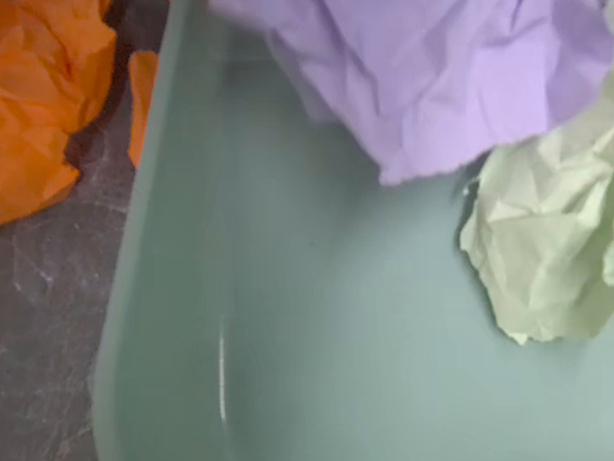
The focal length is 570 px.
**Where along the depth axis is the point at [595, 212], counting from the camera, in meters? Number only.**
0.099

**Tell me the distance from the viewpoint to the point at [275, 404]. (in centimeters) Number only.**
13.2

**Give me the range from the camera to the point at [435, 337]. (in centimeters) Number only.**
12.4

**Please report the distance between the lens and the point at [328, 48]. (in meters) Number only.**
0.106

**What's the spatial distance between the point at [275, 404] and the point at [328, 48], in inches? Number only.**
2.8

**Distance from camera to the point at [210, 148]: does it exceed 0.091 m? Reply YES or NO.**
YES

